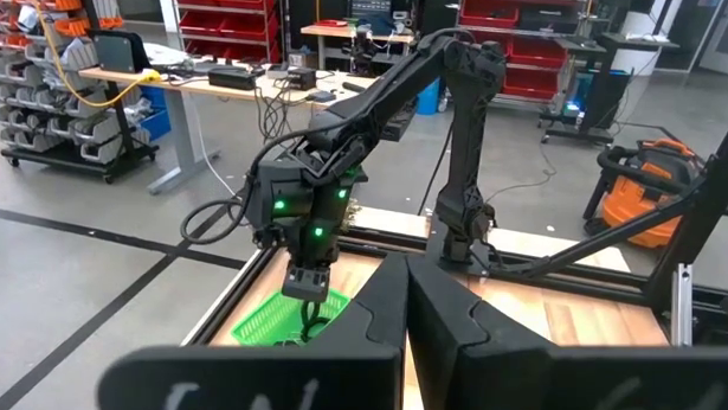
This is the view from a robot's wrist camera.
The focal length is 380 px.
1. Taking 0.93 metres as the threshold, is the spot at (343,196) beyond it from the camera?
no
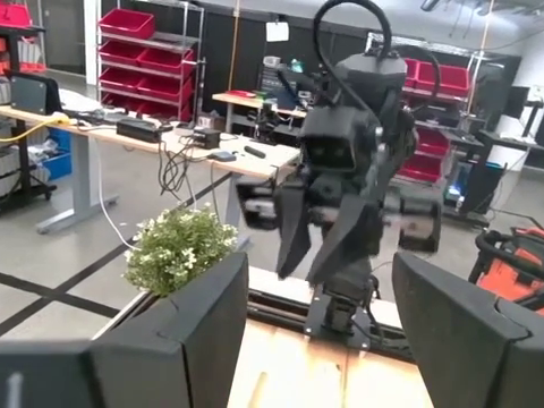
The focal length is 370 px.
2. Taking 4 metres as the threshold, is the spot at (18,198) beyond it from the camera?
no
